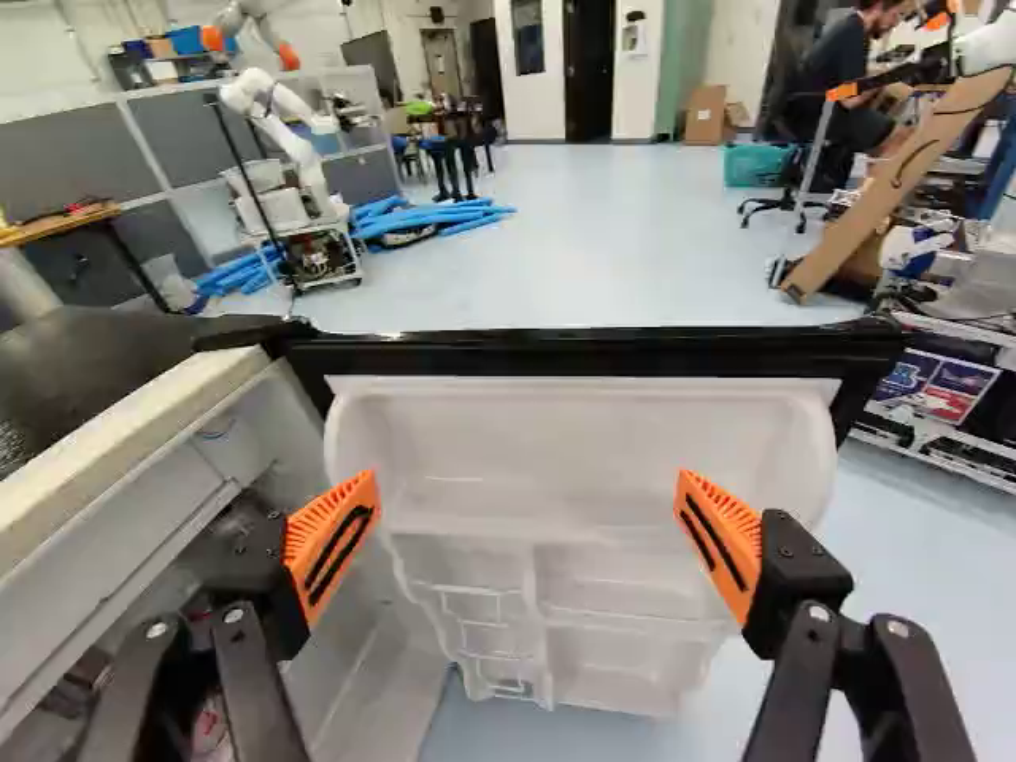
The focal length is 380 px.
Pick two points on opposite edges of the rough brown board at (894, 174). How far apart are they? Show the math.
Real size ≈ 15.3 cm
Edge pixels: (881, 163), (911, 190)
Apparent size = √((911 − 881)² + (190 − 163)²) = 40 px
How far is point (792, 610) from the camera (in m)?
0.11
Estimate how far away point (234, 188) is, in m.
2.02
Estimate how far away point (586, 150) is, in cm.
571.2
